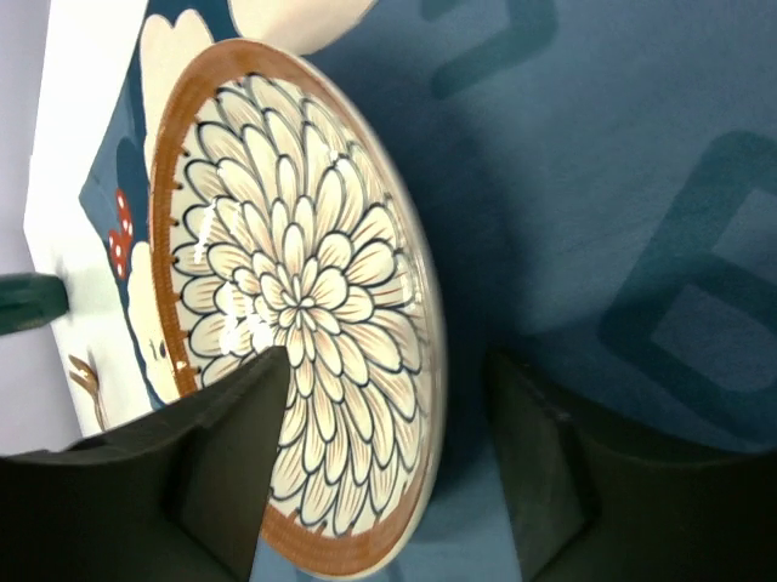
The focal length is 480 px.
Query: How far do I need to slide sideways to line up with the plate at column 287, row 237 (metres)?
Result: 0.042 left
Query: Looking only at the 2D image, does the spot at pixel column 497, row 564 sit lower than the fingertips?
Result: yes
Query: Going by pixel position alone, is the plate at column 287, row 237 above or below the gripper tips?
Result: above
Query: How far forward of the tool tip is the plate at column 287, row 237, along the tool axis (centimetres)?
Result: 7.0
